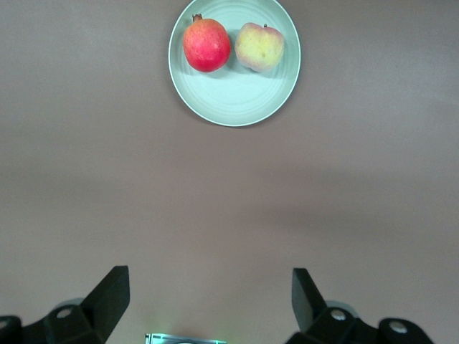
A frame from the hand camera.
Prompt: left or right for the redder fruit at pixel column 206, row 39
Response: left

Prompt: Would you say the pale mint-green ringed plate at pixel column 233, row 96 is less than 610 millimeters from the gripper's fingertips?
Response: Yes.

Prompt: In the hand cam, gripper up or down to aim squarely at the redder fruit at pixel column 206, row 39?
Response: up

